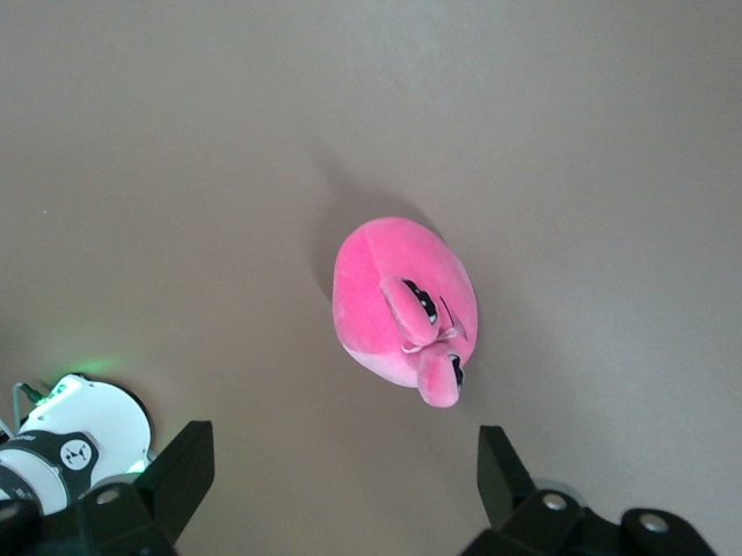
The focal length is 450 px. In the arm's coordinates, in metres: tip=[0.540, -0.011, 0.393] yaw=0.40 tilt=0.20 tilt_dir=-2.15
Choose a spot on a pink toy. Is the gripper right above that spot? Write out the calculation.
Pink toy: at (402, 292)
Going straight down, the gripper lands at: (403, 310)
Error right in the image ≈ -0.001 m
Error up in the image ≈ 0.012 m
Image right, in the arm's axes = (cos(yaw), sin(yaw)) = (cos(0.40), sin(0.40)) = (0.921, 0.389)
Image up, in the arm's axes = (-sin(yaw), cos(yaw)) = (-0.389, 0.921)
Move = error right × image right + error up × image up = -0.001 × (0.921, 0.389) + 0.012 × (-0.389, 0.921) = (-0.006, 0.011) m
Goal = tip + move = (0.540, -0.011) + (-0.006, 0.011) = (0.534, 0.000) m
Distance to move = √((-0.006)² + 0.011²) = 0.013 m
Lined up (within 0.02 m)? 0.013 < 0.02, so yes
